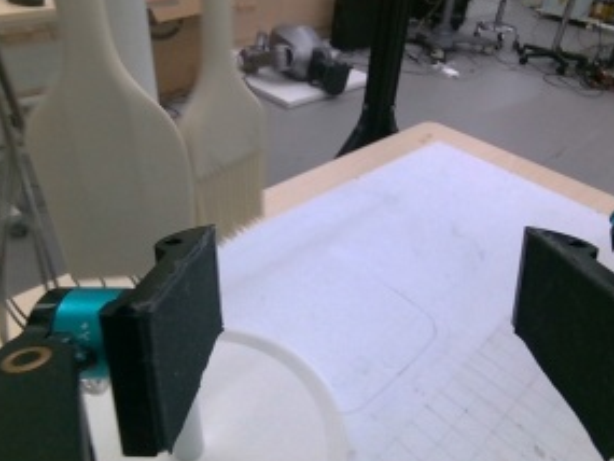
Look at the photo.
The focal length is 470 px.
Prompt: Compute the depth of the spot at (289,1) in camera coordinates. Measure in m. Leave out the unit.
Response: 2.966

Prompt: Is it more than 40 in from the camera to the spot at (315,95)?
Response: Yes

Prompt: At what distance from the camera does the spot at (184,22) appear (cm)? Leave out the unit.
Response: 217.8

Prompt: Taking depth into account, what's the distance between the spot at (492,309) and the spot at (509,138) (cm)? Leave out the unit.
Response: 206.7

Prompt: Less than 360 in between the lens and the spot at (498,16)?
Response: Yes

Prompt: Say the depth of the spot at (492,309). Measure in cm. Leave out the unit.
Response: 44.4

